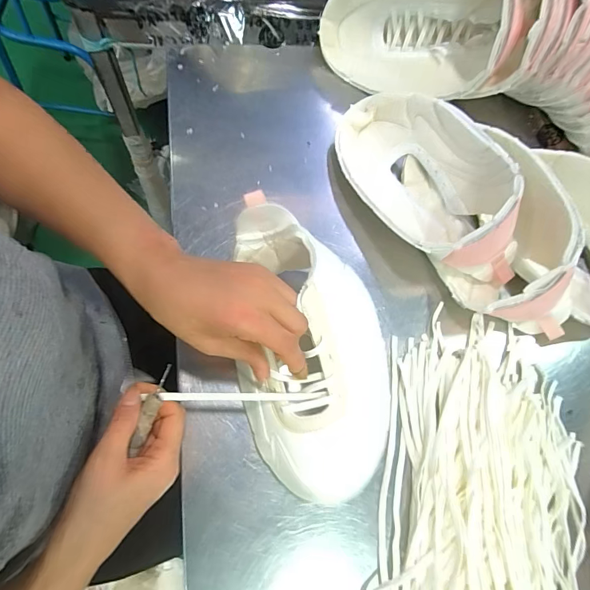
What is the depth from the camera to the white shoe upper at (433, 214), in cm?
41.5
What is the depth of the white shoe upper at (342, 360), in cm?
33.2
